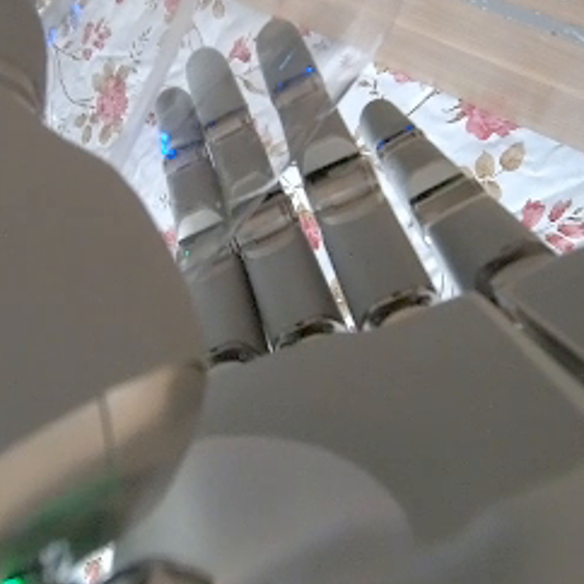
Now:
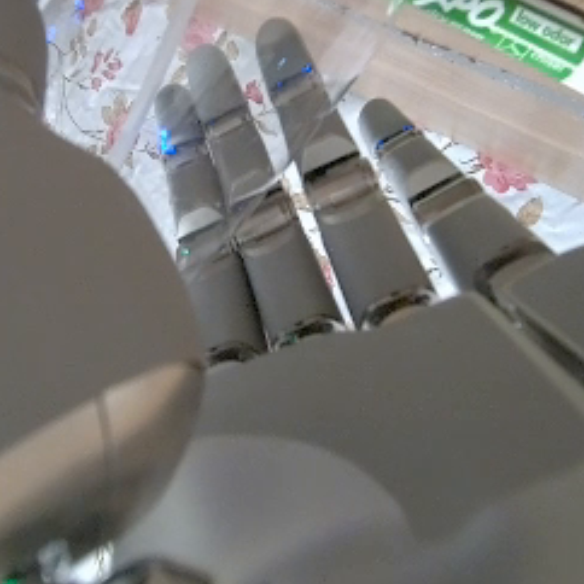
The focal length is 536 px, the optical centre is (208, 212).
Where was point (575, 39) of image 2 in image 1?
out of view
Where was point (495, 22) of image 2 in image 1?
out of view
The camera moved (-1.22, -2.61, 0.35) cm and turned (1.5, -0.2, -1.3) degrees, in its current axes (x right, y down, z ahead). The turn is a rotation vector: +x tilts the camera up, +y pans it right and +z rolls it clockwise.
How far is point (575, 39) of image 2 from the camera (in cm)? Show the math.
Same point in image 1: out of view, so can't triangulate
Depth ≈ 16.4 cm
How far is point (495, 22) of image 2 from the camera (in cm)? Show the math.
Same point in image 1: out of view, so can't triangulate
Depth ≈ 17.1 cm
